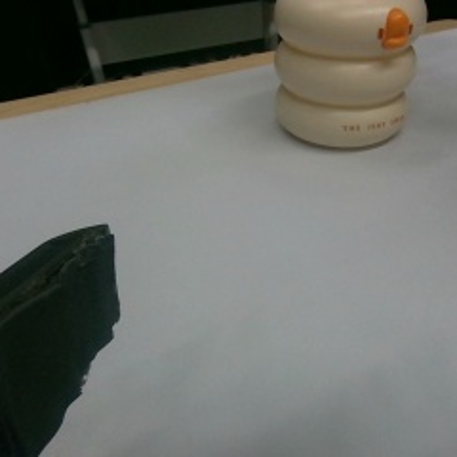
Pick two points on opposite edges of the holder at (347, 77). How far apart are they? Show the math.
Actual span: about 9.5 cm
Opposite edges: (277, 74), (414, 74)
Apparent span = 414 - 277 = 137 px
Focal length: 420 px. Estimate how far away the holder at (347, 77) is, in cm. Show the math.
Distance from the camera = focal length * actual span / apparent span = 420 * 9.5 / 137 = 29.1 cm
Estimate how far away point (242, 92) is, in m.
0.392
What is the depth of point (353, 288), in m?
0.202
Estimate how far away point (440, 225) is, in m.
0.239
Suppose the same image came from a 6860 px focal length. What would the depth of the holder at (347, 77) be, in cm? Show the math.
Distance from the camera = focal length * actual span / apparent span = 6860 * 9.5 / 137 = 475.7 cm
